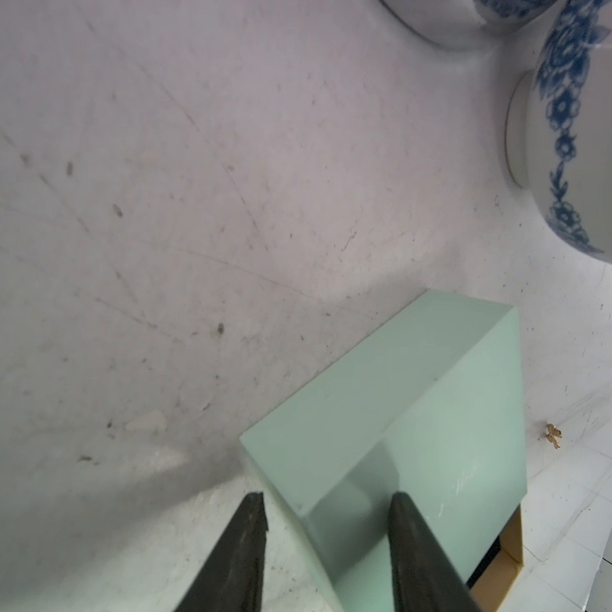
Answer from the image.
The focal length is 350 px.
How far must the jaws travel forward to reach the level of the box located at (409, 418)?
Around 0.6 centimetres forward.

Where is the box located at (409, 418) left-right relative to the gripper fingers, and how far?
From here, 2.6 centimetres to the right.

